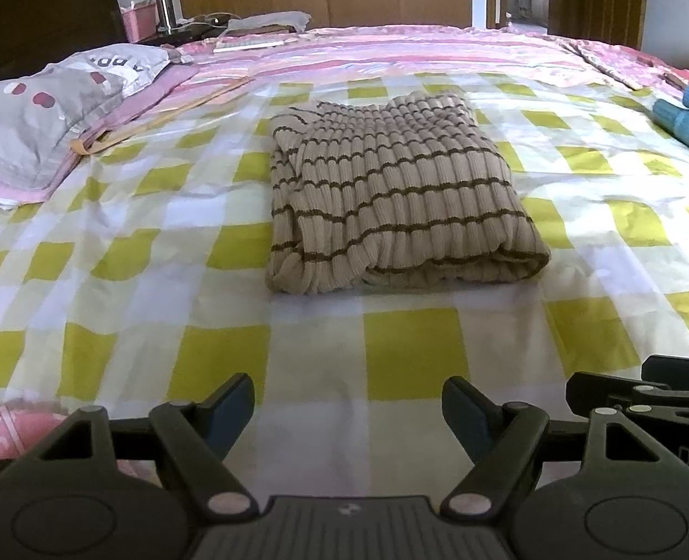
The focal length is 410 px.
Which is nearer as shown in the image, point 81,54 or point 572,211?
point 572,211

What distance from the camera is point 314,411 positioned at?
0.661 ft

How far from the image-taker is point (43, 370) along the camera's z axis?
22.7 cm

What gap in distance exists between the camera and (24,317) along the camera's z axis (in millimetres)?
266

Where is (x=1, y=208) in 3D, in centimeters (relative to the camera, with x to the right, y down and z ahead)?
(-45.7, -9.8, 39.8)

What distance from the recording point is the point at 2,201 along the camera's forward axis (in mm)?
391

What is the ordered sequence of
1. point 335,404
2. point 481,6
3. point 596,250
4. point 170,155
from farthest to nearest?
point 481,6
point 170,155
point 596,250
point 335,404

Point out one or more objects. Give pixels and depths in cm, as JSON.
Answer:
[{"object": "checked bed sheet", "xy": [400, 345], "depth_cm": 22.5}, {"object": "striped sweater", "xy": [395, 197], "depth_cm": 24.7}]

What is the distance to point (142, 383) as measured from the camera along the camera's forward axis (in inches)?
8.53

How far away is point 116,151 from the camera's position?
1.605 ft

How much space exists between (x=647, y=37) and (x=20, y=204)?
3.003 meters

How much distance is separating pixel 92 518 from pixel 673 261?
0.378 meters

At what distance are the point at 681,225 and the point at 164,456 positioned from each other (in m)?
0.425

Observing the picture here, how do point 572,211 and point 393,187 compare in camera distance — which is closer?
point 393,187

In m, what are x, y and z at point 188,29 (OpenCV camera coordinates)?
(-0.622, -0.998, 1.323)

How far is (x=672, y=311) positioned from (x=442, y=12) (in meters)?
2.376

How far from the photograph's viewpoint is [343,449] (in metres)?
0.185

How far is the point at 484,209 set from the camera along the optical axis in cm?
24.0
